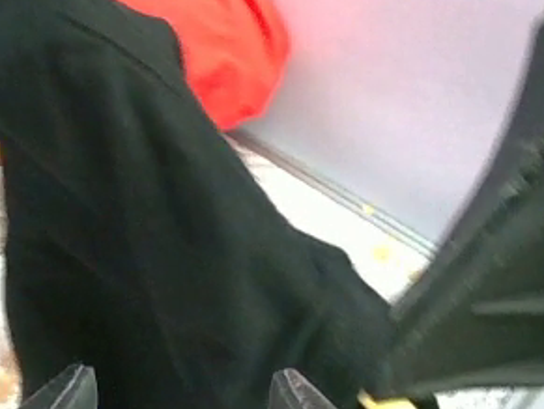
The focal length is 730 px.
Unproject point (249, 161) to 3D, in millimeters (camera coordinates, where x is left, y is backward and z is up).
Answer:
(29, -895, 50)

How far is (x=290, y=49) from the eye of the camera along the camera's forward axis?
2.786 feet

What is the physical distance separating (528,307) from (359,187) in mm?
706

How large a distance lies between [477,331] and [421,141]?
0.633 m

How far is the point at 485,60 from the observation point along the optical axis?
2.355ft

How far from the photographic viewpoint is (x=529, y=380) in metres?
0.197

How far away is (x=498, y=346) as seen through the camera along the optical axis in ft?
0.646

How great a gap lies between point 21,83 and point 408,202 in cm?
68.0

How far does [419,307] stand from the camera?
0.633 feet

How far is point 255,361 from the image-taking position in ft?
0.749

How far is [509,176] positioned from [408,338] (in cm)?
5.2

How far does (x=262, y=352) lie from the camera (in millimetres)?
228

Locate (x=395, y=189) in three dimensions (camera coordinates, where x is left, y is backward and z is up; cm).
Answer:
(-14.1, -86.8, 1.5)

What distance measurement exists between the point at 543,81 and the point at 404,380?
8.9 centimetres

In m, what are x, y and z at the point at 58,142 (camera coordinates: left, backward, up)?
(0.068, -0.231, 0.020)

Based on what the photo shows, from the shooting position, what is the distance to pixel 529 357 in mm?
201

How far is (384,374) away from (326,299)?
0.044m

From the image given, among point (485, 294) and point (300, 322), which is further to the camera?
point (300, 322)

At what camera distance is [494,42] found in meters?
0.703

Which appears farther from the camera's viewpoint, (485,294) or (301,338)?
(301,338)
